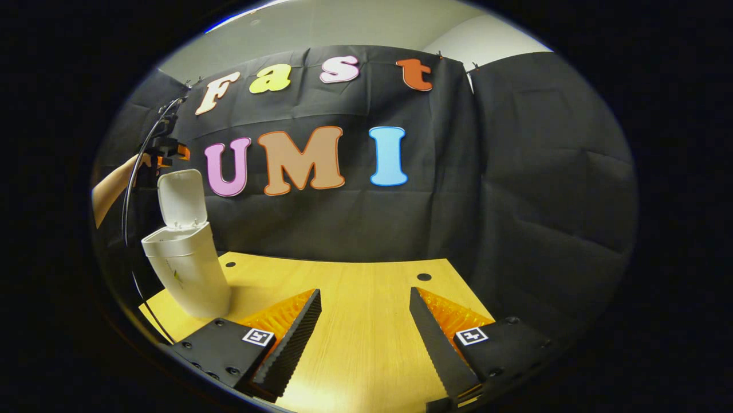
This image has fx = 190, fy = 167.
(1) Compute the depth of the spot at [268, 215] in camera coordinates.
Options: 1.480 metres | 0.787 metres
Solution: 0.787 metres
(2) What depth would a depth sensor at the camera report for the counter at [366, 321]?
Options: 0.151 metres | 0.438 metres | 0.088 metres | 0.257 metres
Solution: 0.438 metres
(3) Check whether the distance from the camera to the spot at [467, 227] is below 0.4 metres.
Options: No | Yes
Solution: No
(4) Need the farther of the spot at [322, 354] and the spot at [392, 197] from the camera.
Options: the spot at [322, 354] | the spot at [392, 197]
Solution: the spot at [392, 197]
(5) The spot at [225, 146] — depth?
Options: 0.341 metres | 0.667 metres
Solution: 0.667 metres
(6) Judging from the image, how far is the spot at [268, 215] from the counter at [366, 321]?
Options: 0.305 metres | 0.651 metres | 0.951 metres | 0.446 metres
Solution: 0.651 metres
